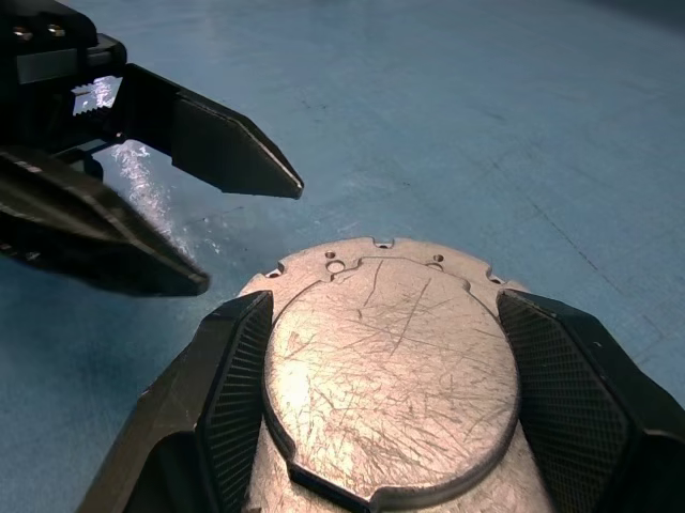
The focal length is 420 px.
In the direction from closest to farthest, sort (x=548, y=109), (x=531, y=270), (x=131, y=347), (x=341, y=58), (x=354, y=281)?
(x=354, y=281), (x=131, y=347), (x=531, y=270), (x=548, y=109), (x=341, y=58)

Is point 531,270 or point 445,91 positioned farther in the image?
point 445,91

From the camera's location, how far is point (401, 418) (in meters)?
0.081

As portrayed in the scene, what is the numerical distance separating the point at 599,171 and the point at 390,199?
11.7cm

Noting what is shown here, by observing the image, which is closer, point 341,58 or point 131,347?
point 131,347

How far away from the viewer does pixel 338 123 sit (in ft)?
0.805

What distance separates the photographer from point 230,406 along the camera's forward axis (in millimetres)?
71

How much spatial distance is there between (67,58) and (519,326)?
0.148 meters

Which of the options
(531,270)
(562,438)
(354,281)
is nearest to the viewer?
(562,438)

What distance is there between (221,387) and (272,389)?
18mm

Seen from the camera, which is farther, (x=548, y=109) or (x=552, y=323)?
(x=548, y=109)

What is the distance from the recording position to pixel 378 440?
3.07 inches

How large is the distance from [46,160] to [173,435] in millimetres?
77

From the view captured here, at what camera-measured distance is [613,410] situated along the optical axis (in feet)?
0.204

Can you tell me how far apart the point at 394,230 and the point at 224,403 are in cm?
13.0

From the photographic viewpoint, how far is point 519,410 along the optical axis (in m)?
0.083

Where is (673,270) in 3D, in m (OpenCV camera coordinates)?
(0.139, 0.005, 0.172)

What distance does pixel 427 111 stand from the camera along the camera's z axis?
0.852 ft

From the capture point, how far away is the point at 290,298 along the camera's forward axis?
10.8 centimetres

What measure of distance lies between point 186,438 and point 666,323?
17.0cm

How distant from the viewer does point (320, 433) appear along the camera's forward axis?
3.09 inches

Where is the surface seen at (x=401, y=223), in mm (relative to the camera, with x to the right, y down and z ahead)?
(28, -15, 188)

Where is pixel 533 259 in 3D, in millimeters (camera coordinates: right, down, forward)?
(81, 1, 175)
